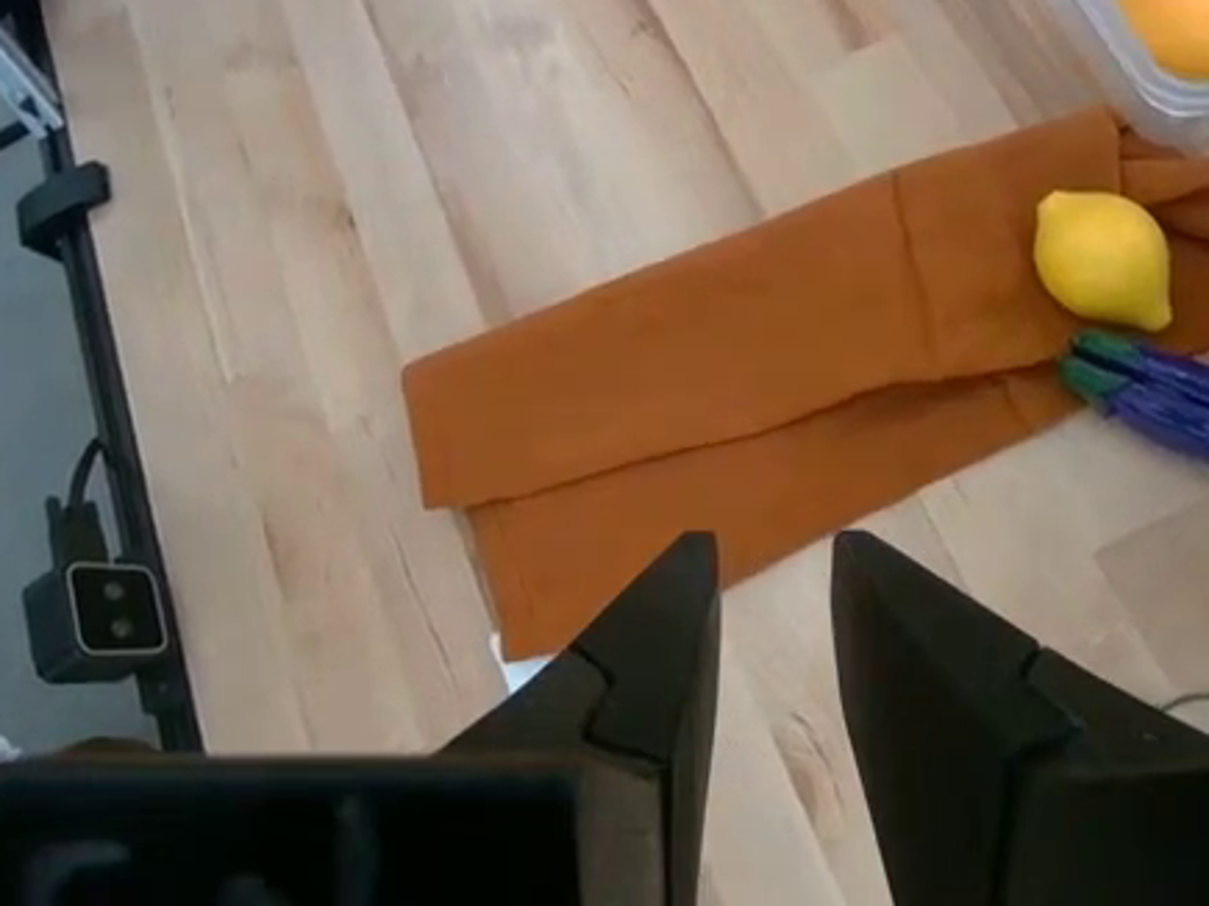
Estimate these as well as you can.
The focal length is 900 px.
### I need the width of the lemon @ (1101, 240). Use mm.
47 mm

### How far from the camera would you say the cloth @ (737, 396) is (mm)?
377 mm

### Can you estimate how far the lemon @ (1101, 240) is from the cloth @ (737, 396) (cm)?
15.1 cm

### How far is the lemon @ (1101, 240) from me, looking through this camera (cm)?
32.8 cm

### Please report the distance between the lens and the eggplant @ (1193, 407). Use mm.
317 mm

